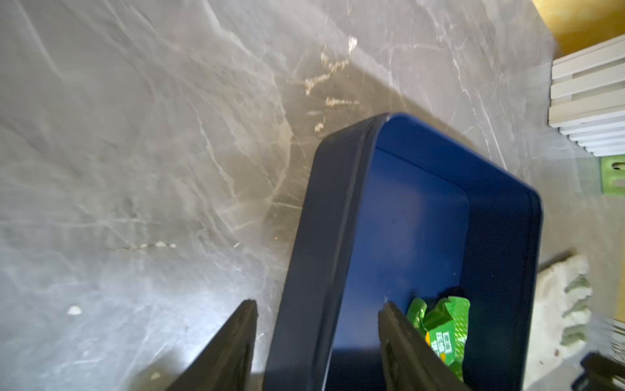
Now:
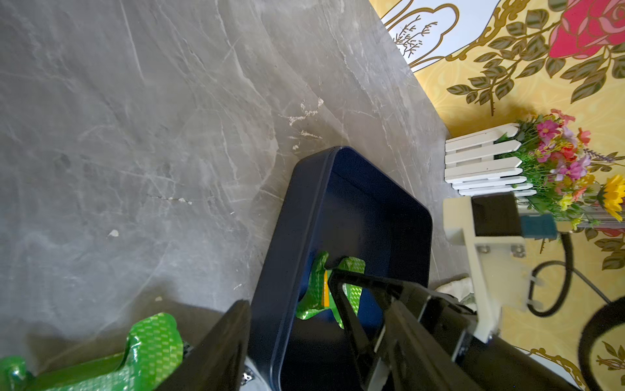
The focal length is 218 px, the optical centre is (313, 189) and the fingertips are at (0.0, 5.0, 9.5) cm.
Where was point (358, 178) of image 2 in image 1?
[415, 152]
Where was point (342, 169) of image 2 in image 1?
[391, 144]
